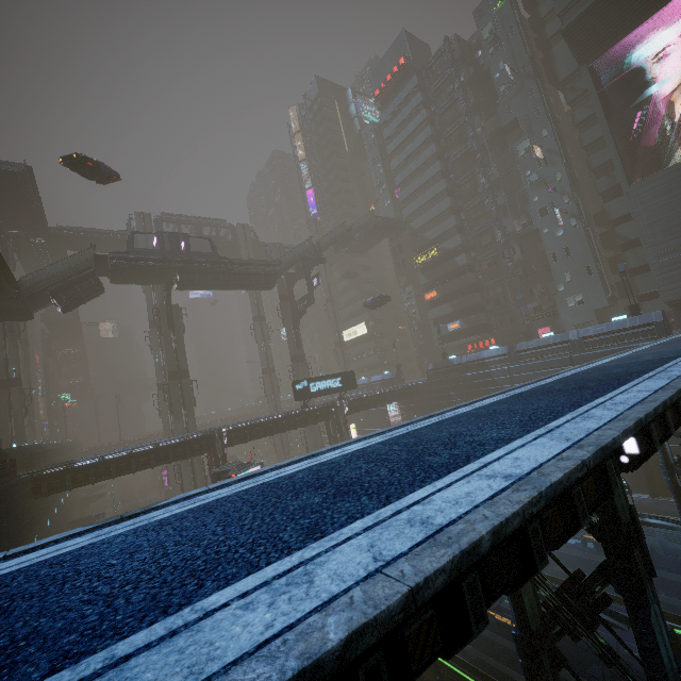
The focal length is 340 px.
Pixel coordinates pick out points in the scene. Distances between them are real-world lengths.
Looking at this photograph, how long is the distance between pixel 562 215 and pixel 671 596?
39463 millimetres

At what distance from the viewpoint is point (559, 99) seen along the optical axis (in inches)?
1998

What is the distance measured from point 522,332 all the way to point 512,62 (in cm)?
3537

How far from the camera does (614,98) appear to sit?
4944 cm

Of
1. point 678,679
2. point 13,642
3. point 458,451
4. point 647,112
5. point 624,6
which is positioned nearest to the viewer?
point 13,642

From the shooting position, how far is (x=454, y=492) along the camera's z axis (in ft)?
10.8

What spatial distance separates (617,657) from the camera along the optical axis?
676 centimetres

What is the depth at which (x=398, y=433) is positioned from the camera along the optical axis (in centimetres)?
733

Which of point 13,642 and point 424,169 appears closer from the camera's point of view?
point 13,642

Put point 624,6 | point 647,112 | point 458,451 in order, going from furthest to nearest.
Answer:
point 647,112
point 624,6
point 458,451

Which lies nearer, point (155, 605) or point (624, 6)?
point (155, 605)

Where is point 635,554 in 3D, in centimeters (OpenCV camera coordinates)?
(571, 414, 658)

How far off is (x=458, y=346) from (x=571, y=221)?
74.1 feet

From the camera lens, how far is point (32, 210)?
40156 mm

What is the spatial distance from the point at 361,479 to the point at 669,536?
28711 mm

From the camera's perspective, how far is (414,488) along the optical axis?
3.62m

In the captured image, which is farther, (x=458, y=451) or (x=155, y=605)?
(x=458, y=451)

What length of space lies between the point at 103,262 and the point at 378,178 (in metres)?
48.9

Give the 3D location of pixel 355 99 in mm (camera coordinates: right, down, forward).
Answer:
(3393, -52997, 74875)

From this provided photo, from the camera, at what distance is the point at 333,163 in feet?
249

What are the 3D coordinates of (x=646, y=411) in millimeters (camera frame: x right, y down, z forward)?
(4264, 986, 4746)

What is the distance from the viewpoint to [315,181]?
78250mm

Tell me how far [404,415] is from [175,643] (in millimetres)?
48413
